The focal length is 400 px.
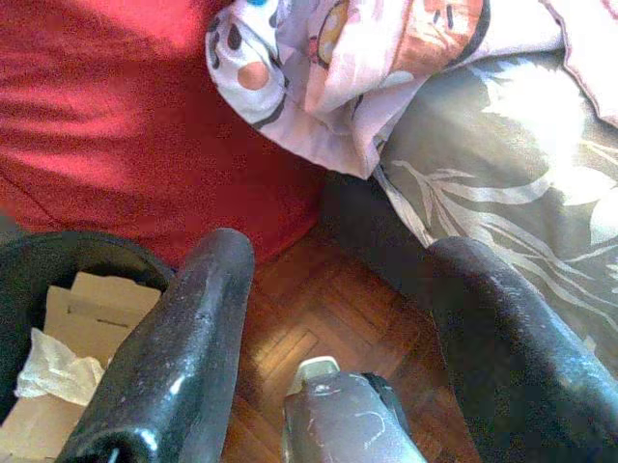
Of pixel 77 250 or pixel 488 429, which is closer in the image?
pixel 488 429

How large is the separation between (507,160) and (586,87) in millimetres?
83

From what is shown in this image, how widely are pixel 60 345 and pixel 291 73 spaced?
423mm

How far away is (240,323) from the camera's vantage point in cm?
8.5

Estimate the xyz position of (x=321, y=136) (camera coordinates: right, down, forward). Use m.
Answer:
(0.014, -0.102, 0.413)

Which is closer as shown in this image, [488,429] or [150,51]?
[488,429]

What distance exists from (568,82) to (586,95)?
1.8 cm

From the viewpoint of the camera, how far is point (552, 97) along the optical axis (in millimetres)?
320

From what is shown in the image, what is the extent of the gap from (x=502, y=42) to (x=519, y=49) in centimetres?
2.1

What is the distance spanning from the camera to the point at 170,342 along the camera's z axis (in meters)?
0.060

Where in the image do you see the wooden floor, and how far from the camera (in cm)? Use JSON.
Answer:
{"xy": [319, 319], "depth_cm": 65.7}

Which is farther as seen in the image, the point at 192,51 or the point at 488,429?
the point at 192,51

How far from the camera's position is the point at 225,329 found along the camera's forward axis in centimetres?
7.0

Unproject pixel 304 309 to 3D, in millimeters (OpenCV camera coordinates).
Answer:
(-6, 132, 664)

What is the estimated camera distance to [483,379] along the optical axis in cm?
7.1

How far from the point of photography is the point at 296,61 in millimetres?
380

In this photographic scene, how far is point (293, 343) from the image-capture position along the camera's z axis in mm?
638

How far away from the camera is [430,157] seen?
0.384 m
